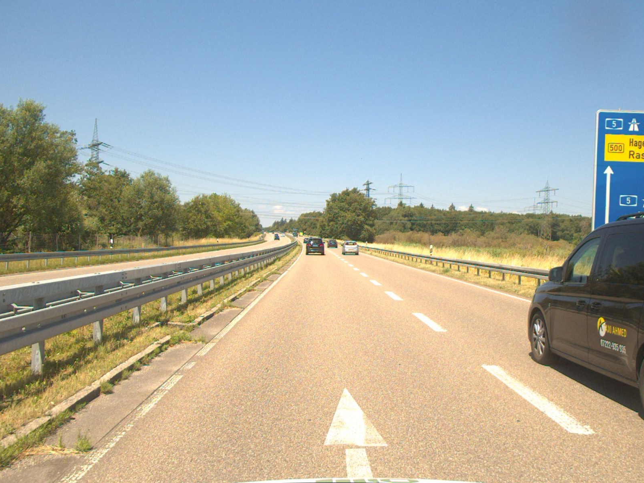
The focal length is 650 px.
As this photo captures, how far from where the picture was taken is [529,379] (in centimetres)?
725

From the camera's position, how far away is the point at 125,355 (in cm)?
780

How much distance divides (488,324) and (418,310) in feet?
8.06

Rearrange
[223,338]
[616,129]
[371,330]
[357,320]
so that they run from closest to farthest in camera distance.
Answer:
[223,338] < [371,330] < [357,320] < [616,129]

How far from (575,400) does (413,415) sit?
1785 millimetres

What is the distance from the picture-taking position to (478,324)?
11921mm

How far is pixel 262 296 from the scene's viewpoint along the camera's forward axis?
17181 mm

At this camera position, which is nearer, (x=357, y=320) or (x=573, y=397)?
(x=573, y=397)

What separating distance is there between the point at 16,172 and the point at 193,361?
48377mm

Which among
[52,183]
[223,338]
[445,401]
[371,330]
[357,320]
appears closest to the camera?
[445,401]

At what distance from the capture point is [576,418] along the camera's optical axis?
5.60 meters

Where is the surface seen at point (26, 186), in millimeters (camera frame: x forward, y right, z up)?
(49359, -22250, 3915)

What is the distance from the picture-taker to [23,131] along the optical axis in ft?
164

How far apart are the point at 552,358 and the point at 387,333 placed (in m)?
2.96

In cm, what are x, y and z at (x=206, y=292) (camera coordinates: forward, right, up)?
(1731, -307, -128)

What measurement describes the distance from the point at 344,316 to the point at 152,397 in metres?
6.95

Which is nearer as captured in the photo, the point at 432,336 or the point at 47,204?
the point at 432,336

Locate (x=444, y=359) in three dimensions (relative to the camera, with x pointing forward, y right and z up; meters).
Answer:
(8.33, 1.58, -1.44)

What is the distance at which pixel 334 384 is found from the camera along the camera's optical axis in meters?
6.88

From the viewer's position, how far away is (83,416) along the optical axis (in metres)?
5.60

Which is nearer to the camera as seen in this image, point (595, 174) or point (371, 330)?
point (371, 330)

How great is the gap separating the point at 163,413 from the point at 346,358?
317 centimetres

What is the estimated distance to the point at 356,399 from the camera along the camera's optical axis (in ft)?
20.2
